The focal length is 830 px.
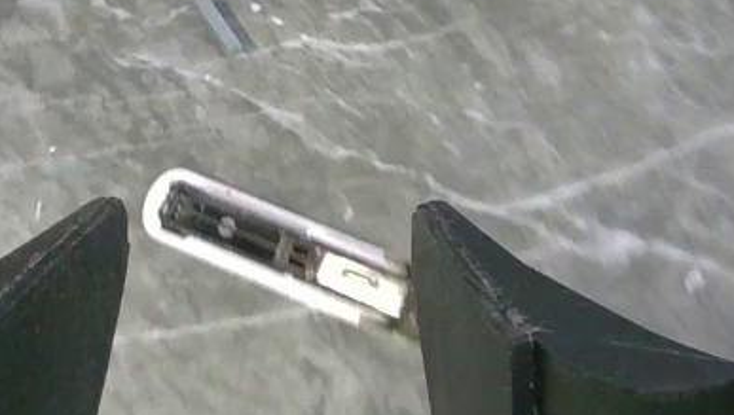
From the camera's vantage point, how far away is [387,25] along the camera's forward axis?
340mm

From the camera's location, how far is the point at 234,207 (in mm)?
315

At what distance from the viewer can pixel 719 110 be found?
350mm

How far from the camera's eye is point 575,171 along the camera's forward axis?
343mm

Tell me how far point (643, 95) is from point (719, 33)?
0.144 ft

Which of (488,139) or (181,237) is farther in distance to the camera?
(488,139)

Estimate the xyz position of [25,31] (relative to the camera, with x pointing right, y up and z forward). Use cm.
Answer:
(-14.2, 7.3, 32.5)

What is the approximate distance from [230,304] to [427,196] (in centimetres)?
8.9

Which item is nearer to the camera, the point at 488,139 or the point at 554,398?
the point at 554,398

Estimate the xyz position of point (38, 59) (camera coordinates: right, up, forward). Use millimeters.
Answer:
(-135, 60, 325)

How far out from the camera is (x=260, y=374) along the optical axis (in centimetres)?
32.5

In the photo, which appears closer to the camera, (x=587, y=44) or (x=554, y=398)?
(x=554, y=398)

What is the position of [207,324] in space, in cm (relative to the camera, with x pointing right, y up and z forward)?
(-6.3, -4.5, 32.4)

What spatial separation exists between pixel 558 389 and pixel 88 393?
8.0cm

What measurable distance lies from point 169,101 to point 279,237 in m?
0.074

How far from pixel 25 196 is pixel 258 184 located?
3.68 inches

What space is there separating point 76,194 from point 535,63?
0.640ft

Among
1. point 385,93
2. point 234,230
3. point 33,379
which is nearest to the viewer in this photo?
point 33,379

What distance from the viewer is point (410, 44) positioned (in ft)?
1.116

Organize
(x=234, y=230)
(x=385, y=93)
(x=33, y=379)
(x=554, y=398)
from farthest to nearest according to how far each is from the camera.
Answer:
(x=385, y=93) → (x=234, y=230) → (x=33, y=379) → (x=554, y=398)

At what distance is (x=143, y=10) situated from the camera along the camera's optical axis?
1.084 ft

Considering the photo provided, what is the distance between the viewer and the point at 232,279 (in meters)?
0.328

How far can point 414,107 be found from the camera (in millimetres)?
338
